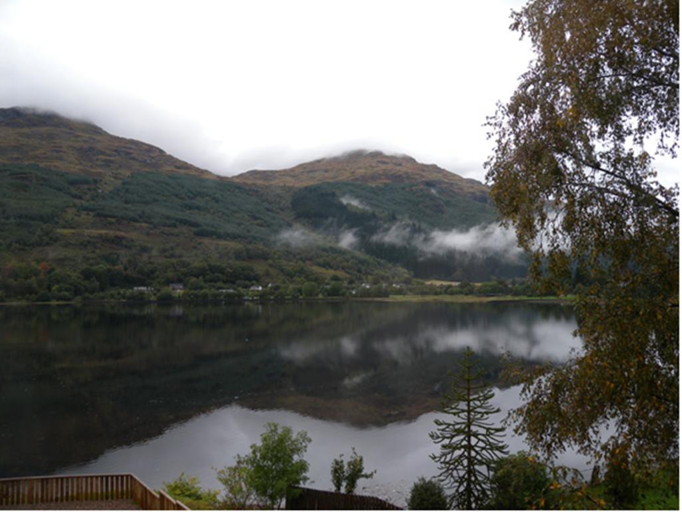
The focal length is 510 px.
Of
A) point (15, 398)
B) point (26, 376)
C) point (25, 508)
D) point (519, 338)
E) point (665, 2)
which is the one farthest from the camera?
point (519, 338)

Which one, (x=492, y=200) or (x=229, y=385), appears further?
(x=229, y=385)

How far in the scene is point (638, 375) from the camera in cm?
555

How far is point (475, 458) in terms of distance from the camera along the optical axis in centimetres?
1627

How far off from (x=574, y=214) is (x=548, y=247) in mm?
952

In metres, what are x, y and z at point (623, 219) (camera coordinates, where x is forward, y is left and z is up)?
(6.33, -3.52, 0.45)

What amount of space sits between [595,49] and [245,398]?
37.4m

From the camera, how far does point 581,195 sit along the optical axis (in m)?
6.41

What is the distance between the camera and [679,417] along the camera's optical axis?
5604mm

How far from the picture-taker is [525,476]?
48.7ft

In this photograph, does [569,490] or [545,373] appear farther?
[545,373]

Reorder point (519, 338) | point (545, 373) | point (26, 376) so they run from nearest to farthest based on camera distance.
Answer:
point (545, 373), point (26, 376), point (519, 338)

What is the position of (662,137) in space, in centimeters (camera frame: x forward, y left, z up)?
(643, -408, 151)

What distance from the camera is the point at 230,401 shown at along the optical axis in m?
38.6

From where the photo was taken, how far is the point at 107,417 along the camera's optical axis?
3386cm

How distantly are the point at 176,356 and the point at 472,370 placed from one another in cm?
3238

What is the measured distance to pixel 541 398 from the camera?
6.65m

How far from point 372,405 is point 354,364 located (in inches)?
637

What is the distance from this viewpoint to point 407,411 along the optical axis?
3572 cm

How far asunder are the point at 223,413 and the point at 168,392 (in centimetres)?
830

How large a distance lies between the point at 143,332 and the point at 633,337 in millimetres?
76293

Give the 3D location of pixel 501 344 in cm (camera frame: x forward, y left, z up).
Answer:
(6495, -2059, -1129)
